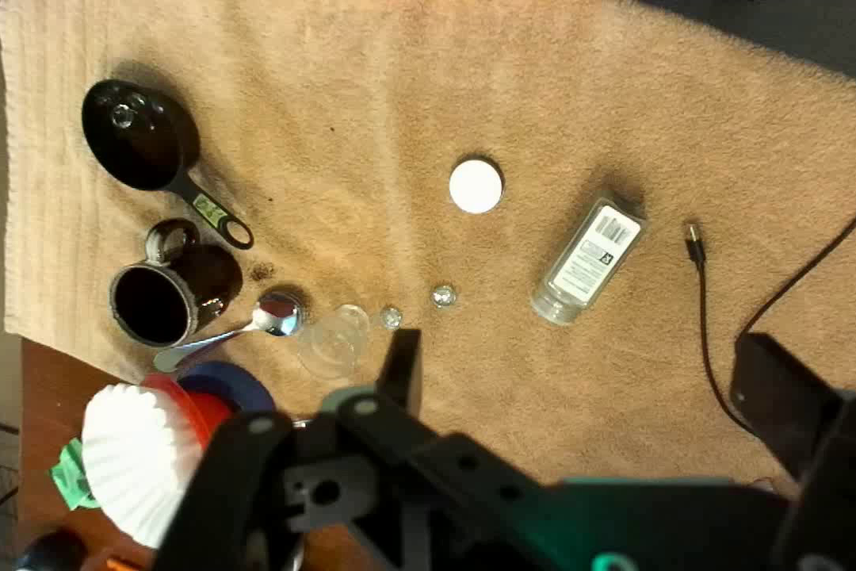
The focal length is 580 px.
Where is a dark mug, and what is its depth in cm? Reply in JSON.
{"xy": [174, 290], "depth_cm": 50.5}
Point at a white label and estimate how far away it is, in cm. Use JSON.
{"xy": [611, 232], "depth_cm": 41.6}
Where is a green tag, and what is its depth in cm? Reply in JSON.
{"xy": [213, 212], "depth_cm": 48.7}
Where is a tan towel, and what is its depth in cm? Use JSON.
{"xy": [344, 93], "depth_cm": 46.3}
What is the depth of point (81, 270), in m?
0.584
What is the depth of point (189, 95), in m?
0.494
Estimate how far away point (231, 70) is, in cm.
47.7
